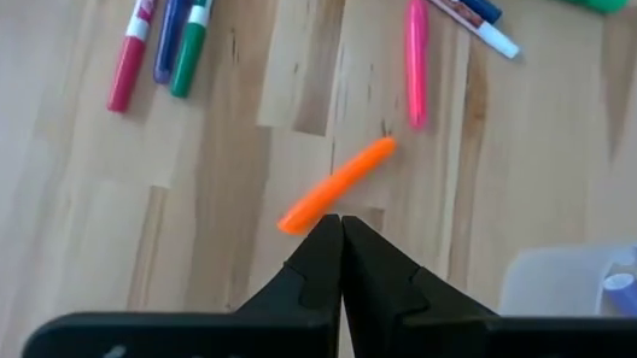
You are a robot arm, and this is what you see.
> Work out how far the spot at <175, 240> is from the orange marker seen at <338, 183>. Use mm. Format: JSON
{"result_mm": 103}
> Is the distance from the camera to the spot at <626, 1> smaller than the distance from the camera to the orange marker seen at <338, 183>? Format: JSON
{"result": false}
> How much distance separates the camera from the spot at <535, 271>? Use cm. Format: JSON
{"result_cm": 24.9}
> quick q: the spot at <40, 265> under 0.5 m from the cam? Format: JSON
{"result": true}
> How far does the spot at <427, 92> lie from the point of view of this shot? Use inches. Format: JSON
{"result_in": 10.1}
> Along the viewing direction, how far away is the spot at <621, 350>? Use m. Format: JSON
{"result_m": 0.037}
